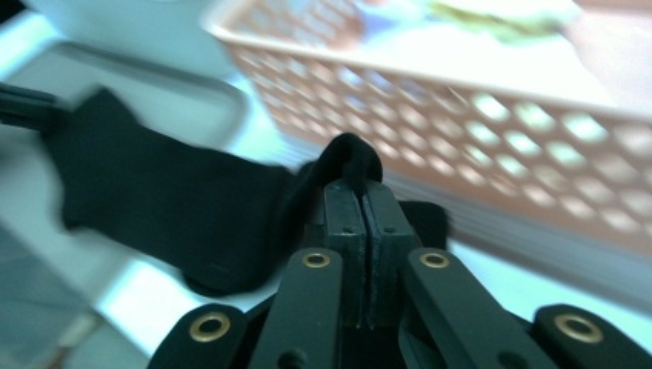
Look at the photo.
**I'd like the distance from the camera to the black sock @ (168,208). Use centimeters. Digits only.**
21.0

**I'd like the distance from the camera to the pink basket @ (492,131). Use centimeters. Digits only.**
13.2

**I'd like the distance from the camera to pixel (355,102). Use centimeters. Digits only.**
16.1

**I'd like the distance from the camera to pixel (575,199). Use centimeters. Digits only.**
13.9

**I'd like the distance from the camera to pixel (462,306). Use centimeters. Digits only.**
5.7

**I'd like the distance from the camera to pixel (225,26). Use centimeters. Digits only.**
17.6

**So how much further back is pixel (611,79) than pixel (311,66), then? Use centimeters. Digits only.**
4.8

**Estimate how far from the lens pixel (405,82) is. Use centimeters. Digits only.**
13.3

